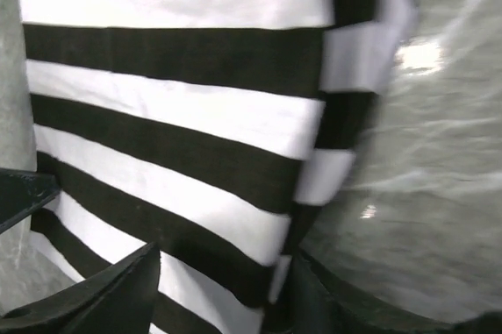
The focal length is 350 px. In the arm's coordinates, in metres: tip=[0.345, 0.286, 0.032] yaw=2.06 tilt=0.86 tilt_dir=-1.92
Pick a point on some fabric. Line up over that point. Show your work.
Fabric: pixel (200, 123)
Spot straight below the gripper: (221, 251)
Gap right in the picture ~ -0.004 m
Gap up in the picture ~ 0.054 m
Picture right, in the arm's axes = (cos(yaw), sin(yaw)) = (cos(2.06), sin(2.06)) = (-0.470, 0.883)
Picture up, in the arm's axes = (-sin(yaw), cos(yaw)) = (-0.883, -0.470)
Move = gap right * picture right + gap up * picture up = -0.004 * (-0.470, 0.883) + 0.054 * (-0.883, -0.470) = (-0.046, -0.029) m
Target = tip + move = (0.345, 0.286) + (-0.046, -0.029) = (0.299, 0.257) m
Length of the move = sqrt((-0.046)**2 + (-0.029)**2) = 0.054 m
Lined up before moving (within 0.02 m)? 0.054 >= 0.02, so no
